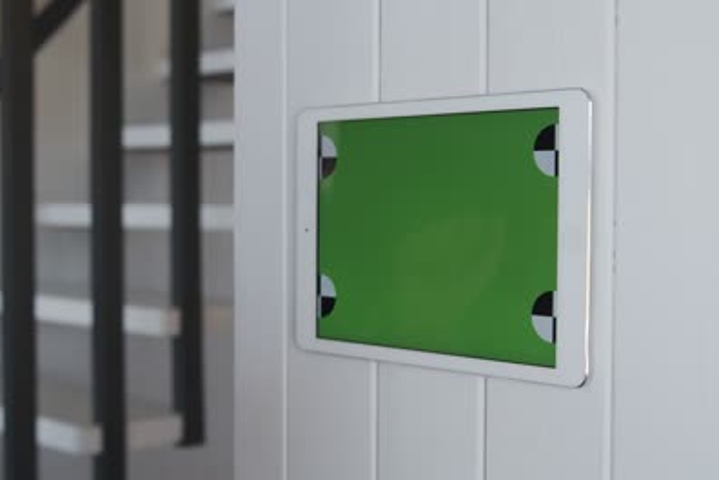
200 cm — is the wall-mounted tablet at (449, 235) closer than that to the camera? yes
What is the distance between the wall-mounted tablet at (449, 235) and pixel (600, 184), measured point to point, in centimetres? roughly 11 cm
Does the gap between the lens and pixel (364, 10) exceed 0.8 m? yes
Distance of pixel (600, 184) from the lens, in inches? 38 in or so.
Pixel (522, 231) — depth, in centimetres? Maybe 100 cm.
